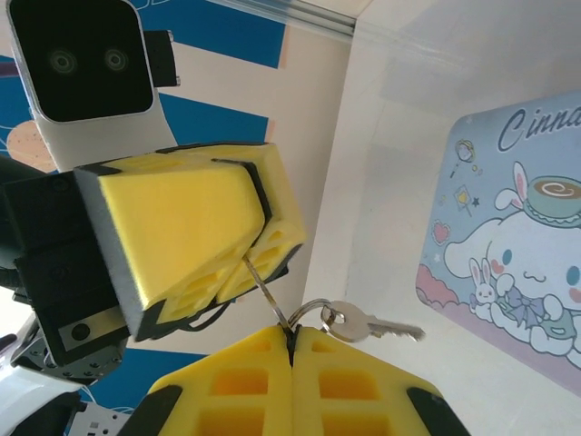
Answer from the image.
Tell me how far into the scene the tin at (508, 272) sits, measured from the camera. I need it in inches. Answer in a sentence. From the viewpoint of this photo, the tin at (508, 272) is 7.1 in away.
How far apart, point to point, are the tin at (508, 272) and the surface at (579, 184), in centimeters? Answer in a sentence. In the real scene, the tin at (508, 272) and the surface at (579, 184) are separated by 5.2 cm, point to point.
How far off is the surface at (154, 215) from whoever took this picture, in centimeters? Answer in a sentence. The depth of the surface at (154, 215) is 8.2 cm.
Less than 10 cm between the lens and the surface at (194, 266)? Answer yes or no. yes
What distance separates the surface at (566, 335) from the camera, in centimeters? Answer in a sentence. The surface at (566, 335) has a depth from the camera of 14.8 cm.
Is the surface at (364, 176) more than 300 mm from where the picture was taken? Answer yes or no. yes
